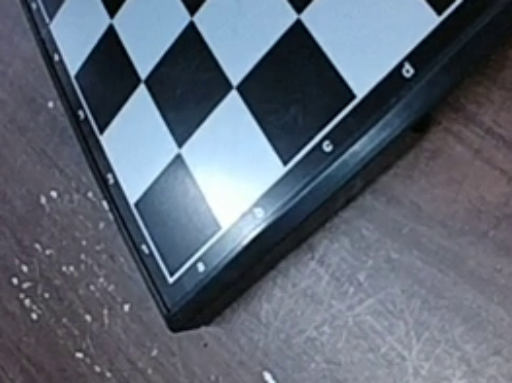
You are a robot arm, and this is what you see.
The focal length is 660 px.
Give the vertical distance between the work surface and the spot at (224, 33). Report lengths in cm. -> approx. 1.7 centimetres
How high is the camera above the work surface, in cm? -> approx. 17.3 centimetres
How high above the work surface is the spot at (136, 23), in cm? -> approx. 1.7 centimetres
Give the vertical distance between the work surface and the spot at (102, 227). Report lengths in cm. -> approx. 0.0 centimetres
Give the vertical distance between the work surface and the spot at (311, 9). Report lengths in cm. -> approx. 1.7 centimetres
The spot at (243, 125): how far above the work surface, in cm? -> approx. 1.7 centimetres
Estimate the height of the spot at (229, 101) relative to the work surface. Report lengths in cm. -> approx. 1.7 centimetres
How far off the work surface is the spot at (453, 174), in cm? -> approx. 0.0 centimetres
